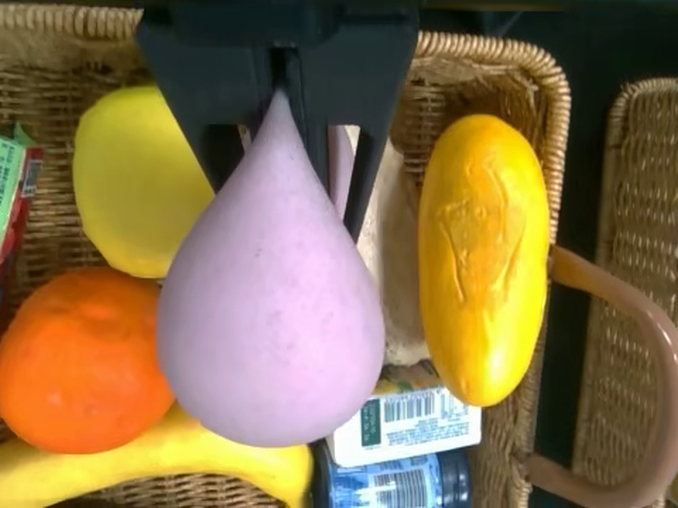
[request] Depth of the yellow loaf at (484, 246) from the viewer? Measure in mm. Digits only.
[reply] 173
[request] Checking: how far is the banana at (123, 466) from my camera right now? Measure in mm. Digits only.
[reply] 207
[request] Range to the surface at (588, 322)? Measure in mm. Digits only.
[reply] 305
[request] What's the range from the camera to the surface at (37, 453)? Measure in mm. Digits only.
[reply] 203
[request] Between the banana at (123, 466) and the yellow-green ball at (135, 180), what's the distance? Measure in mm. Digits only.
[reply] 131
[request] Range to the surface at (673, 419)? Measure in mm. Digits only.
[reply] 169
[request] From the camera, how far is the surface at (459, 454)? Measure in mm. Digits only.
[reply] 250
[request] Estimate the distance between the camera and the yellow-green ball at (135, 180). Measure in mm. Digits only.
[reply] 169
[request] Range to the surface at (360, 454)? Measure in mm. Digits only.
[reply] 226
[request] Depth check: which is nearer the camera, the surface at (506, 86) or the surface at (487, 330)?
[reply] surface at (487, 330)
